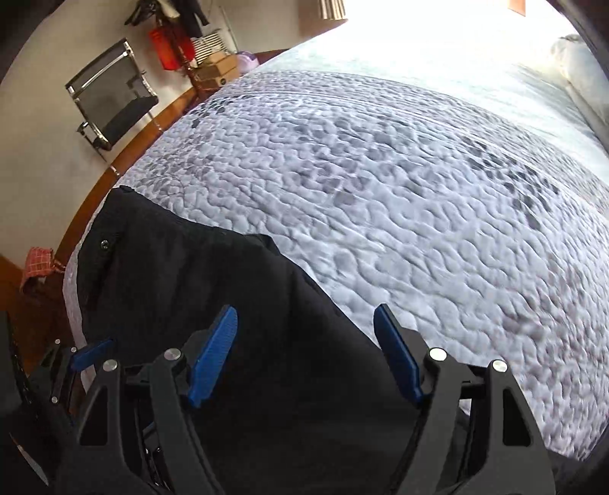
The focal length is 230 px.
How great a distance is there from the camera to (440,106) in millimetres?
315

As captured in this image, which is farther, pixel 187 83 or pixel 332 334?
pixel 187 83

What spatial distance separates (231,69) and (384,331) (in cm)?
233.6

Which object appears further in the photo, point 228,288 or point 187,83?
point 187,83

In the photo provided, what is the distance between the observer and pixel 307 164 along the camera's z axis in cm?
27.4

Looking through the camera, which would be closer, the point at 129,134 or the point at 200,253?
the point at 200,253

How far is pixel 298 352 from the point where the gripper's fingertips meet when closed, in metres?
0.037

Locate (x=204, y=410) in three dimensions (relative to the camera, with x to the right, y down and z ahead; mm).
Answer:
(-76, 120, 132)

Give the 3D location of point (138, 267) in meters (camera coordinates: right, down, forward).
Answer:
(-0.169, 0.018, 0.191)

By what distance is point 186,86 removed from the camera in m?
1.520

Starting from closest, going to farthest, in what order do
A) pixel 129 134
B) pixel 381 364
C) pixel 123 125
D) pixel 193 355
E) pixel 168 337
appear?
pixel 193 355 < pixel 381 364 < pixel 168 337 < pixel 123 125 < pixel 129 134

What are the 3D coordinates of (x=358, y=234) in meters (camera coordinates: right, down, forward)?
(0.050, -0.015, 0.215)

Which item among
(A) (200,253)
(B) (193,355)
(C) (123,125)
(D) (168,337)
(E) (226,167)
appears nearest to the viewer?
(B) (193,355)

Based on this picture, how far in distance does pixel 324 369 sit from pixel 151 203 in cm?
28.3

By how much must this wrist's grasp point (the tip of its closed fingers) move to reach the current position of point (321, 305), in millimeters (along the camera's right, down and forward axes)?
(10, 2, 30)

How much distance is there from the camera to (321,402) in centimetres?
12.8

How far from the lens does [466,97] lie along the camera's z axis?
327mm

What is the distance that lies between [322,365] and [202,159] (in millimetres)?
340

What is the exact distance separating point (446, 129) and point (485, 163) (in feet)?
0.285

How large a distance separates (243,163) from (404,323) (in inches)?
10.82

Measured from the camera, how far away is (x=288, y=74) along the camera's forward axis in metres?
0.459

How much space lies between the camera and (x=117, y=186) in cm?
37.6

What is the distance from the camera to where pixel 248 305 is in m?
0.161

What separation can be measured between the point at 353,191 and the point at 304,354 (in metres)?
0.171

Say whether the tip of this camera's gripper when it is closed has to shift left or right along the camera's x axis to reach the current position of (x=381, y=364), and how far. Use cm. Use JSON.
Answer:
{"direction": "right", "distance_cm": 4.9}

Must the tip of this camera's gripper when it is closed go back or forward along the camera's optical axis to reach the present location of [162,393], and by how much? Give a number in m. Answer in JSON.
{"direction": "back", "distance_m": 0.077}

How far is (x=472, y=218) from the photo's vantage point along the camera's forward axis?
0.202 metres
